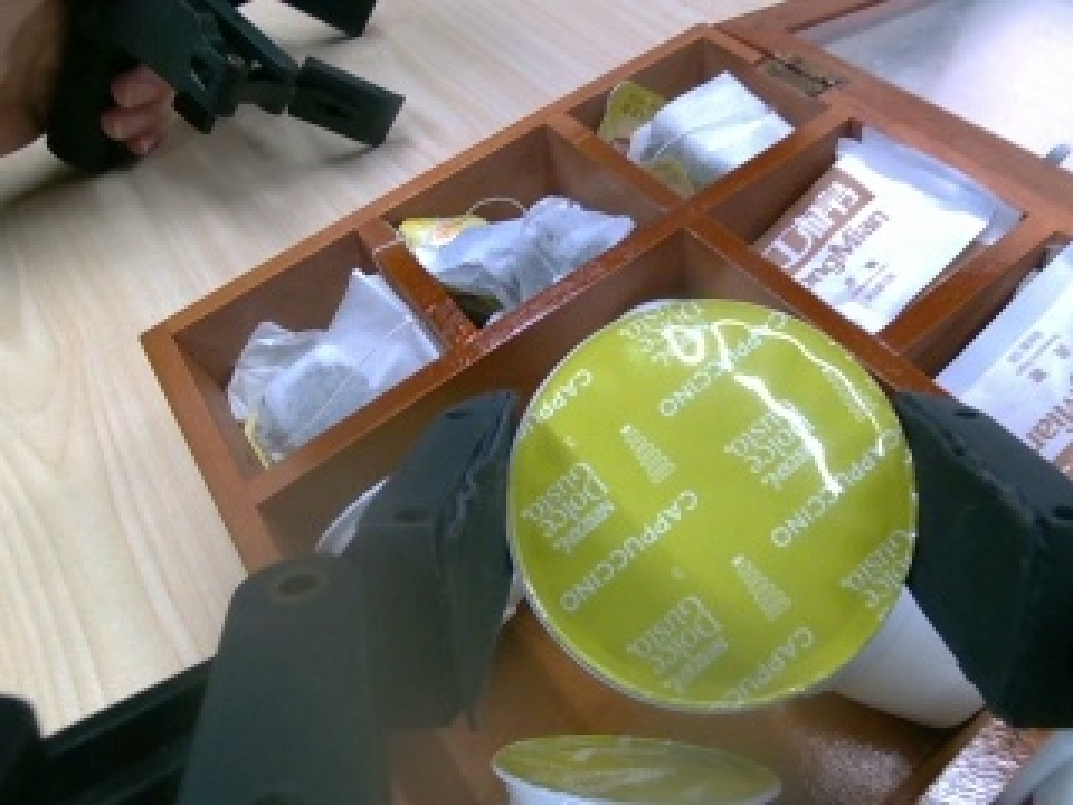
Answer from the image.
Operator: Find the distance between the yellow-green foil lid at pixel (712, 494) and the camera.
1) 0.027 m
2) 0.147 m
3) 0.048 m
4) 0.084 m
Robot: 4
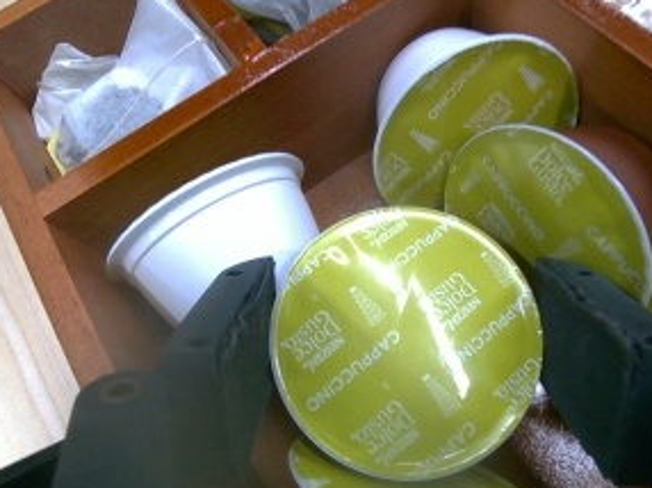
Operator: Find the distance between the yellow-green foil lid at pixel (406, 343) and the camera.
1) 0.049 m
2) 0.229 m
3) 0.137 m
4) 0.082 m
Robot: 4
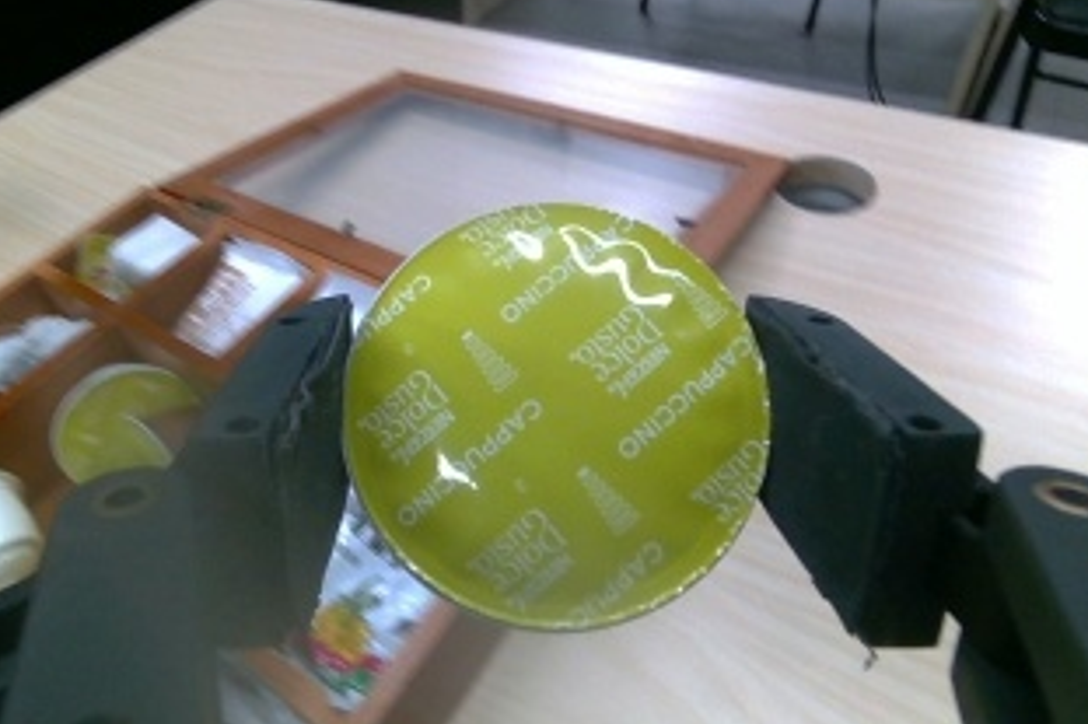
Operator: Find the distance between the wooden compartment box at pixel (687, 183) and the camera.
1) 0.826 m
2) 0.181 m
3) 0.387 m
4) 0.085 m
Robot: 3
